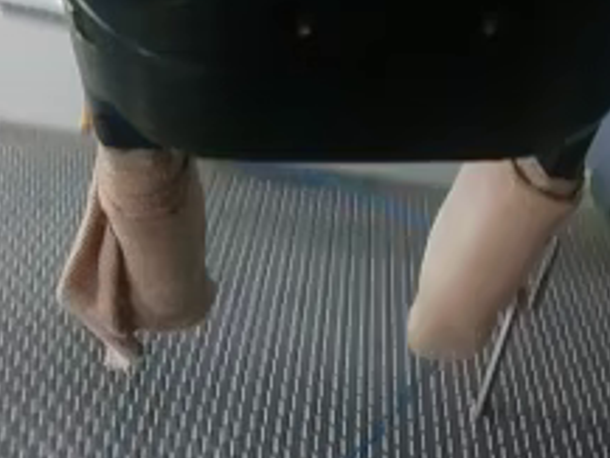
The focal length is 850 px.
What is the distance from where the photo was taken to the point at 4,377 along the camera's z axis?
642mm

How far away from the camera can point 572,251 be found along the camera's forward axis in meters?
0.929

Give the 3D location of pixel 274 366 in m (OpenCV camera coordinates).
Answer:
(-0.025, 0.113, 0.698)

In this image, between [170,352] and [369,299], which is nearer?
[170,352]

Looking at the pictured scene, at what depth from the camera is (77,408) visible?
62.4 centimetres

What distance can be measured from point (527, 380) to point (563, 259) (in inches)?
8.85

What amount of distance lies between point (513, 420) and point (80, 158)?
0.558 metres

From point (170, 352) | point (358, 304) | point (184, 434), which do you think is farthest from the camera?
point (358, 304)

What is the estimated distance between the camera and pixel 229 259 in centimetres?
82.6

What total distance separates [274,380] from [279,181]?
0.351 m

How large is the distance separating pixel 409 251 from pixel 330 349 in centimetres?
19.8

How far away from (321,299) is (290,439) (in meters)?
0.187

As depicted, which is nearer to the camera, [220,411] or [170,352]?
[220,411]

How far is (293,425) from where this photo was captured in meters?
0.640

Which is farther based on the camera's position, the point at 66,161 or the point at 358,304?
the point at 66,161

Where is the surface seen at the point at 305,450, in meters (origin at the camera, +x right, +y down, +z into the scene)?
(0.000, 0.162, 0.620)

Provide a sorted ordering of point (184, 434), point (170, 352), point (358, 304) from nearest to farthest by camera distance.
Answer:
point (184, 434) < point (170, 352) < point (358, 304)

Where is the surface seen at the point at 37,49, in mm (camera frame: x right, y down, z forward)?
(-454, -306, 1441)

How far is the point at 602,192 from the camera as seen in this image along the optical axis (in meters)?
1.077

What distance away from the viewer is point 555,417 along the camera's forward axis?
689 millimetres

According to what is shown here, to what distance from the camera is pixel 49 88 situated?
4.834 feet

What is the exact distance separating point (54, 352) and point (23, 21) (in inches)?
36.62

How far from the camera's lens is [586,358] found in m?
0.765
